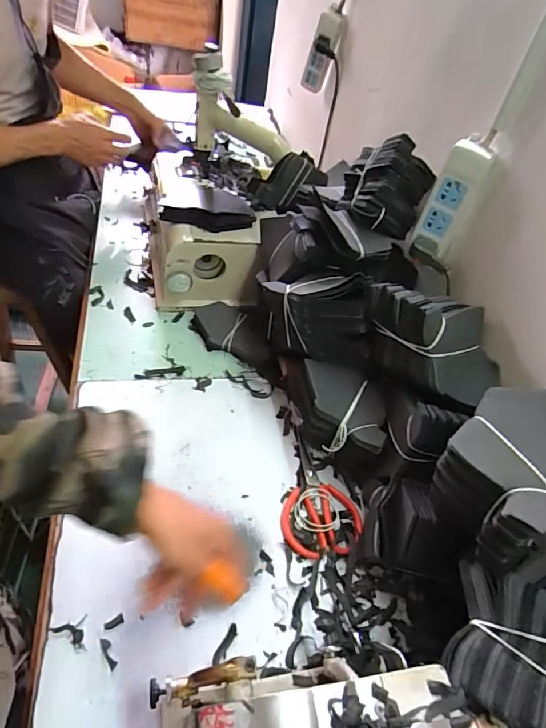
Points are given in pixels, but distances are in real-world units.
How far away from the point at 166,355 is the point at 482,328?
1.610 ft

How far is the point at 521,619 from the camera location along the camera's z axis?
0.381m

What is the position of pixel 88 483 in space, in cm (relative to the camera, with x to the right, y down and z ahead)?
(-14.7, 9.6, 35.0)

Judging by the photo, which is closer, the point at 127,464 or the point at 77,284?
the point at 127,464

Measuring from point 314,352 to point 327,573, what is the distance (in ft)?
0.950

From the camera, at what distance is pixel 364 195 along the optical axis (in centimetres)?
64.3

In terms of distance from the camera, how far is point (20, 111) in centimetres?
79.4

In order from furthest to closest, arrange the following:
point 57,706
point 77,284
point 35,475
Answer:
1. point 77,284
2. point 57,706
3. point 35,475

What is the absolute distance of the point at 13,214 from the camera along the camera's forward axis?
2.781 ft

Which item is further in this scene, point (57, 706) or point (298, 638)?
point (298, 638)

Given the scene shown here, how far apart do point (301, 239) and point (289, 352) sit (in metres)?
0.175

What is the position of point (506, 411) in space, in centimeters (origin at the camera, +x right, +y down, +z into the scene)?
(24.3, 4.9, 45.4)

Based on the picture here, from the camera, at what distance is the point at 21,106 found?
79.2 cm

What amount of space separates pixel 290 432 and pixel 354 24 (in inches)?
38.41

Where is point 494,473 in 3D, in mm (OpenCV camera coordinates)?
(205, 101, 406)

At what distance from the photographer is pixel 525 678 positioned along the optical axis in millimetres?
350

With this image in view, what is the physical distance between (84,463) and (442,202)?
1.794ft

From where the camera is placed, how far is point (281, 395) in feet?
2.391

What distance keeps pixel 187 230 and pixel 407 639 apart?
26.78 inches

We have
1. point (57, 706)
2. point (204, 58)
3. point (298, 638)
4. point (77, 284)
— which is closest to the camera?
point (57, 706)

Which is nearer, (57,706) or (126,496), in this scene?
(126,496)

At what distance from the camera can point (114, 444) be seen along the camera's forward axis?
14.77 inches

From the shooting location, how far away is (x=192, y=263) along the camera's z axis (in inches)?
30.12
